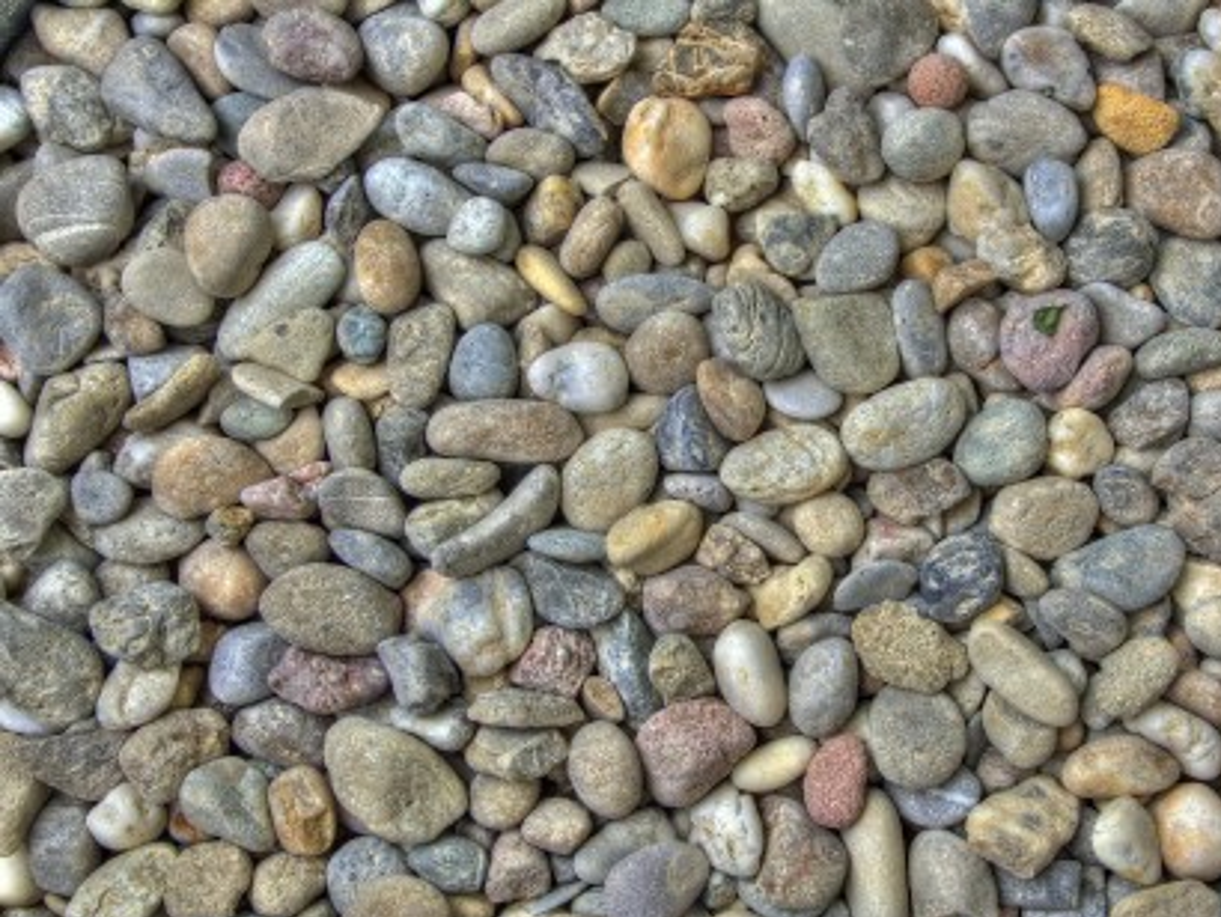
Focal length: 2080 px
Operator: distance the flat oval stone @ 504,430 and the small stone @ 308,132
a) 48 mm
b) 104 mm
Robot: b) 104 mm
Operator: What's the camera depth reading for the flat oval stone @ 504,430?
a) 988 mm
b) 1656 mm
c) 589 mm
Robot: c) 589 mm
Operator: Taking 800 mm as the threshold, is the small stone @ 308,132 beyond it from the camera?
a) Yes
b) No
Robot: b) No
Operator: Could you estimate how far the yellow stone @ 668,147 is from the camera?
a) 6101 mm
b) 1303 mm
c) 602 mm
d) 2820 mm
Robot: c) 602 mm
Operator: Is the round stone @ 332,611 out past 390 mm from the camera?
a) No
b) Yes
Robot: b) Yes
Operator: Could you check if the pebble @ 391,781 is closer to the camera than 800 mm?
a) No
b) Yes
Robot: b) Yes
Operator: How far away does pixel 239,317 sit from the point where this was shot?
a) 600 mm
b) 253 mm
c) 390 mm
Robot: a) 600 mm
